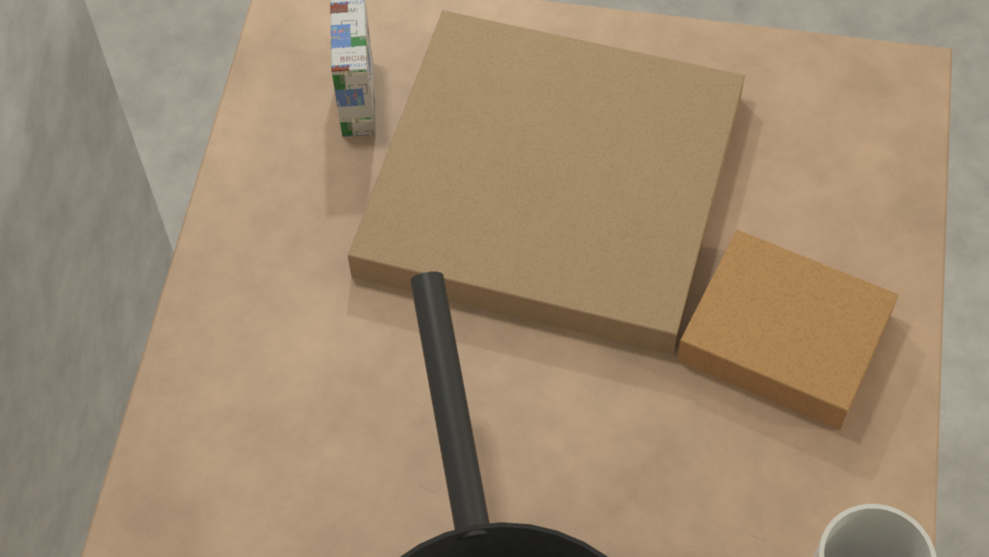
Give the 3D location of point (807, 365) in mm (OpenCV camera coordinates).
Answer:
(217, 60, 1155)

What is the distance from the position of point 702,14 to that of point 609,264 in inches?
46.13

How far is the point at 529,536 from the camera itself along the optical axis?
1018mm

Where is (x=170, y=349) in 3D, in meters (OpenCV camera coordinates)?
(-0.235, 0.051, 1.205)

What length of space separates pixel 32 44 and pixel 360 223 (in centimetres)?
36.2

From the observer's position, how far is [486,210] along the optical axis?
1.223 metres

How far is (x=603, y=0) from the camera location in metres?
2.312

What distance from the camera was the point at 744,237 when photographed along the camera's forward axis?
120.8 cm

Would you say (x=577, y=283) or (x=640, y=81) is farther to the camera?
(x=640, y=81)

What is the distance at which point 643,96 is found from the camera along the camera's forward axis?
127.3 centimetres

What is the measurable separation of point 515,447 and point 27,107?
53.1cm

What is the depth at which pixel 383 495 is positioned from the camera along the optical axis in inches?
45.08

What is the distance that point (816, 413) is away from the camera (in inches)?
45.67

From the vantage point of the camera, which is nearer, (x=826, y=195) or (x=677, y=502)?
(x=677, y=502)

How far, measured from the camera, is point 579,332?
1.206 m

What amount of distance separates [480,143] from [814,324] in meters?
0.284

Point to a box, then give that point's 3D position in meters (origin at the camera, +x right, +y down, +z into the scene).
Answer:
(787, 329), at (0.206, 0.035, 1.169)

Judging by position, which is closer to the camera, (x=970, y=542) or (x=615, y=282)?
(x=615, y=282)
